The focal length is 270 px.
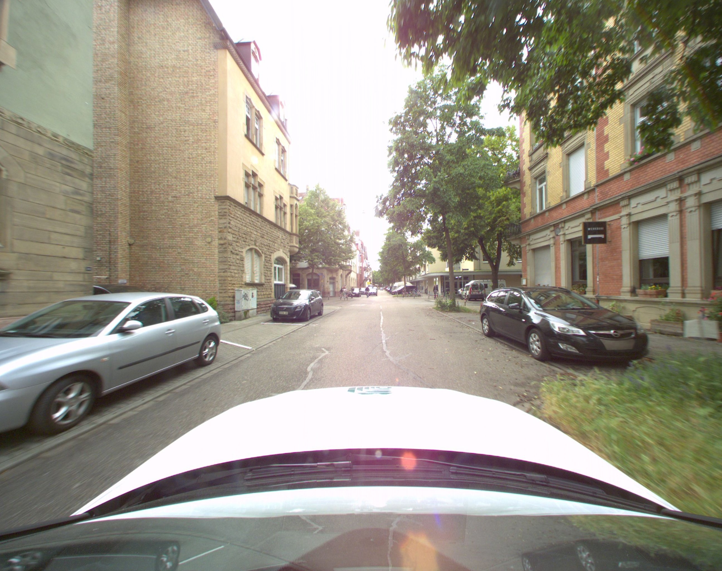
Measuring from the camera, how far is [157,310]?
14.9 feet

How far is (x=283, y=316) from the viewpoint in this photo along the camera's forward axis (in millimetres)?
11971

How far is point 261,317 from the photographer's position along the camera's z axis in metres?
13.4

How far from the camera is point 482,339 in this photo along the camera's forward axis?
24.7ft

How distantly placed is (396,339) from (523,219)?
12.8m

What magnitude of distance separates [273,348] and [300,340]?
1.16m

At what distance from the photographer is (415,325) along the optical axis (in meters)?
10.3

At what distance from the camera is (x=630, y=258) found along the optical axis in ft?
29.0

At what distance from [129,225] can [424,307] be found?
16698 mm

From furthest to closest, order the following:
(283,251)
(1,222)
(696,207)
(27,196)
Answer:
(283,251)
(696,207)
(27,196)
(1,222)

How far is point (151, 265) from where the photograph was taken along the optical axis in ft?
39.4

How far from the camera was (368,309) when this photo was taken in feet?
60.7

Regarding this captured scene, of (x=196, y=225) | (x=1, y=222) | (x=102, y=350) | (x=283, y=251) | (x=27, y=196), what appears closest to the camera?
(x=102, y=350)

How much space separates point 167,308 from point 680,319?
24.5ft

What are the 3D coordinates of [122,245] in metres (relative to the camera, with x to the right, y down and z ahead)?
(-10.63, -1.67, 11.81)

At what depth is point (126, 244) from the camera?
12.0 meters

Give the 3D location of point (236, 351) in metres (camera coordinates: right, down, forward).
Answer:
(-3.17, 1.63, 6.63)

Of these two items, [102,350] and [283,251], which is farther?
[283,251]

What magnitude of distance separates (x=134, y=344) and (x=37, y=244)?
394 cm

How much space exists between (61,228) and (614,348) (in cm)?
1103

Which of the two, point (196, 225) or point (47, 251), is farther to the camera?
point (196, 225)

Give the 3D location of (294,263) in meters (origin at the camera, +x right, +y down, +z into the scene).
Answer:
(-11.07, -3.18, 42.06)

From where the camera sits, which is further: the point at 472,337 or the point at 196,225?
the point at 196,225
